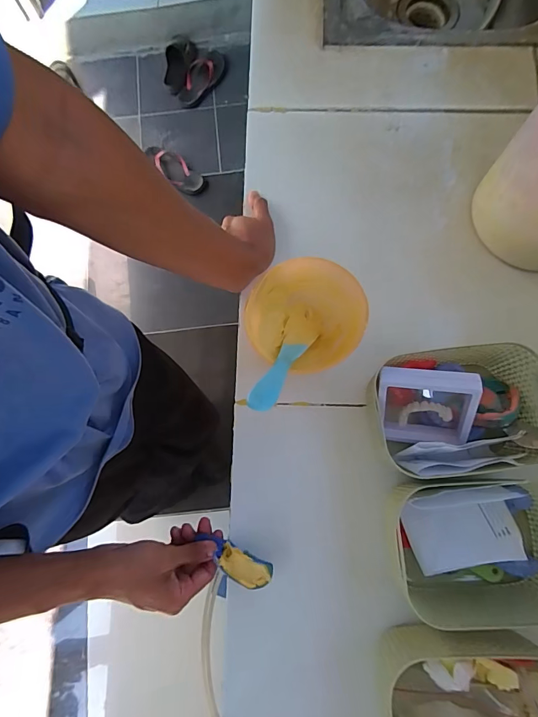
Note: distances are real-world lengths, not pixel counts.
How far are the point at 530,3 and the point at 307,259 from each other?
30.21 inches

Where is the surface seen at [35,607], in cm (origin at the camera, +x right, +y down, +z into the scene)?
(-20.4, 21.7, 34.4)

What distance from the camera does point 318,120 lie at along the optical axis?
0.523 meters

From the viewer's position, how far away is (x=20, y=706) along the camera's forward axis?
109.2 cm

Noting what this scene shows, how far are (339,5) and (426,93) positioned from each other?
184mm

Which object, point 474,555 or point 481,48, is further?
point 481,48

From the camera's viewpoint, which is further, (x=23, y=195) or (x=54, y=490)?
(x=54, y=490)

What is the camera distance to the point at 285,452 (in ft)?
1.464

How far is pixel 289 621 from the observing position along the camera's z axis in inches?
16.72

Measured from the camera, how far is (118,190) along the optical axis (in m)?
0.279

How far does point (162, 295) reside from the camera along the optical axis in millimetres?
1432

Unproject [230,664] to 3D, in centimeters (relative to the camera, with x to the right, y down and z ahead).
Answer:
(-4.0, 31.9, 41.1)

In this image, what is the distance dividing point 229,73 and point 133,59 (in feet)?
1.283

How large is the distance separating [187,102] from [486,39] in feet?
4.094

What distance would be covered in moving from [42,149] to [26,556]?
1.166 ft

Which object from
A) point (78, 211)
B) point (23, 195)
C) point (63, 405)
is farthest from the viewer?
point (63, 405)

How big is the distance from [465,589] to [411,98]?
1.969 feet

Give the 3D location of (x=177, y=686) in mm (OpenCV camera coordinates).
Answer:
(-273, 982, 1185)

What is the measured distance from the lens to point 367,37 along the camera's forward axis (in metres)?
0.548

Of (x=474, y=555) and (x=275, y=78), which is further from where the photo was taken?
(x=275, y=78)

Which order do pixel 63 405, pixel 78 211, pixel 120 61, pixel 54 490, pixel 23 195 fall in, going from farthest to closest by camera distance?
pixel 120 61 → pixel 54 490 → pixel 63 405 → pixel 78 211 → pixel 23 195

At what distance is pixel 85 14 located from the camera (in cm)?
144.5

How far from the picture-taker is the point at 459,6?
715mm
